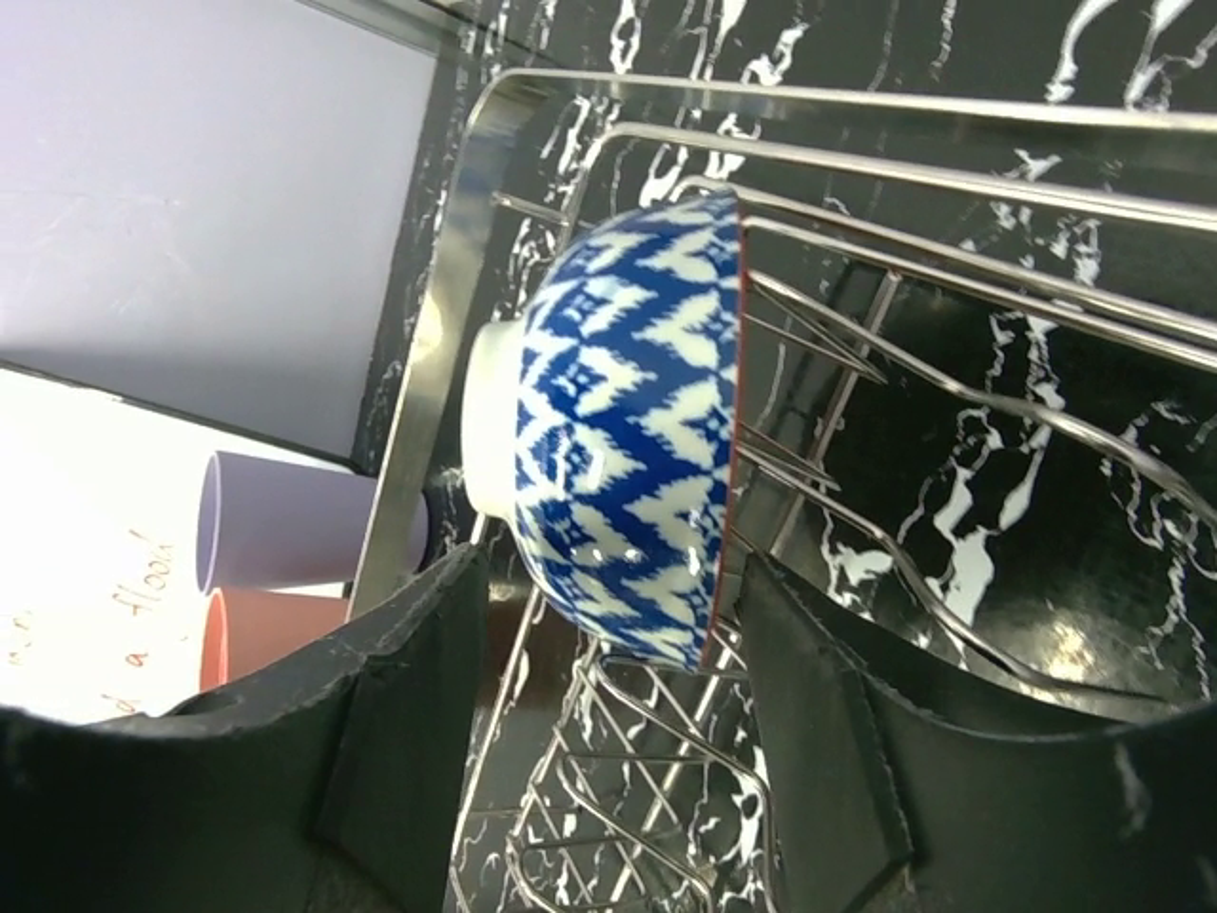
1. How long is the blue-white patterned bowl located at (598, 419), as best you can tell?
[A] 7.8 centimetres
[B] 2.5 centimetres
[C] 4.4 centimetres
A
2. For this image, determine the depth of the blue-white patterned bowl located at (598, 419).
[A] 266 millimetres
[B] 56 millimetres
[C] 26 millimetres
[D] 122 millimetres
D
